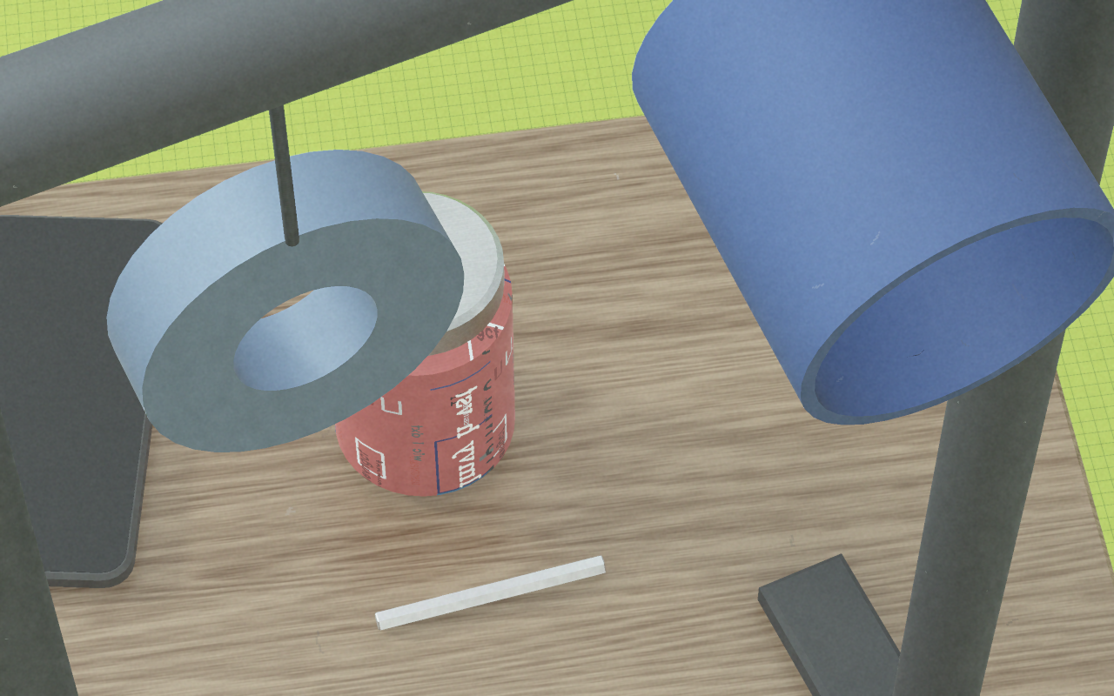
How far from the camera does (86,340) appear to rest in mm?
1082

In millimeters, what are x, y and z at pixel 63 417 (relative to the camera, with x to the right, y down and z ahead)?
(-164, 23, 1065)

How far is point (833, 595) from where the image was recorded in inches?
40.25

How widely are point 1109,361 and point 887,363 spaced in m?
1.344

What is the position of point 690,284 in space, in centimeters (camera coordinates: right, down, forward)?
(4.6, -2.2, 110.4)

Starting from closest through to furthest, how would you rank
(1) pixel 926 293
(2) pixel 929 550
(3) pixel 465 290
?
(1) pixel 926 293 < (2) pixel 929 550 < (3) pixel 465 290

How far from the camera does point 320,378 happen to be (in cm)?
66.6

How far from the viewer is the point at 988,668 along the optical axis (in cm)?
102.1

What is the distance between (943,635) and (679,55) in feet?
1.039

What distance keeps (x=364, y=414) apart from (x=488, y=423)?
0.041 meters

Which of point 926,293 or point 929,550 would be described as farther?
point 929,550

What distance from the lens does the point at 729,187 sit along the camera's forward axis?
0.609 m

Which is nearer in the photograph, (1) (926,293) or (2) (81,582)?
(1) (926,293)

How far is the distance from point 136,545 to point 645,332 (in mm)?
188

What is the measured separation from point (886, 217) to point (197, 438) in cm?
16.1

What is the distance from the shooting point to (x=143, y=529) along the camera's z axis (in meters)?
1.050

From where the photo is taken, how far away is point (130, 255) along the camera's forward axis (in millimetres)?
1101

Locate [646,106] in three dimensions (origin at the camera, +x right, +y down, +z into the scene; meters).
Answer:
(0.018, -0.048, 0.635)

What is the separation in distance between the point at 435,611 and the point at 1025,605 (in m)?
0.191

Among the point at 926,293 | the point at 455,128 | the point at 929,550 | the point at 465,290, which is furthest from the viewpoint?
the point at 455,128

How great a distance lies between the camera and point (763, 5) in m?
0.607

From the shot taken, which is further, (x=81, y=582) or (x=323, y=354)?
(x=81, y=582)

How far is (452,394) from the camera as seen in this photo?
100.3cm
